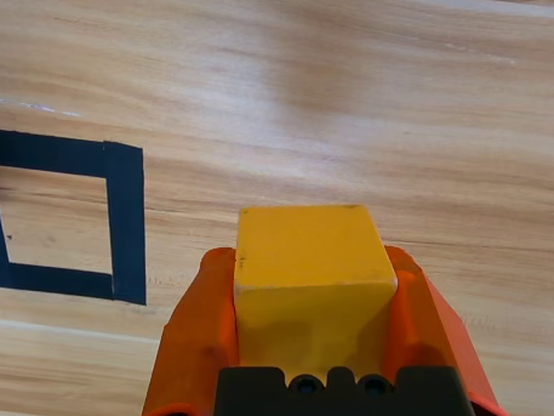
1. Let me know the depth of the point at (451,67).
About 8.5 inches
2. Is the point at (107,291) further back in the scene than the point at (354,147)?
Yep
3. Is the point at (508,394) or is the point at (336,197) the farther one from the camera?
The point at (508,394)
4. How far off is the point at (135,29) from whoever took this picture?
About 8.5 inches
5. Can you tell how far the point at (58,87) is from the camera?
About 9.1 inches
6. What's the straight distance from the point at (508,394) over to the point at (354,147)?
About 8.2 inches
